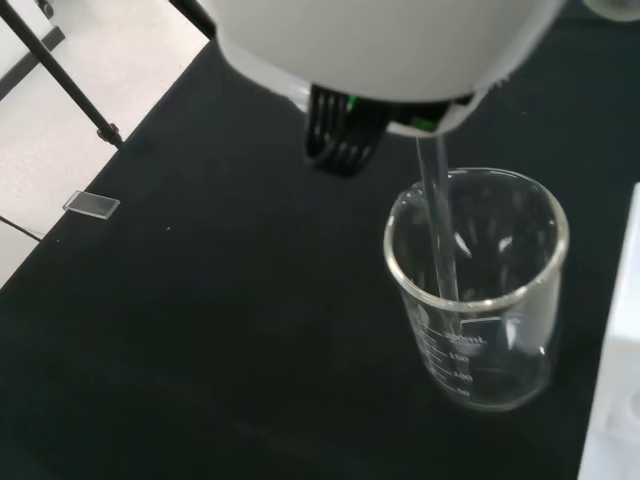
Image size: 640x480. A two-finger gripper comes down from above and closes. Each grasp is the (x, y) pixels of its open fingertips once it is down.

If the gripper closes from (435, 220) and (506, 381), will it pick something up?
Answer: No

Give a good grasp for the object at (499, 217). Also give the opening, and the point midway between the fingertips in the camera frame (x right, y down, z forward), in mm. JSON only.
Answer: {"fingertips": [[371, 280], [591, 257]], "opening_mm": 87, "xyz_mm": [62, 12, 249]}

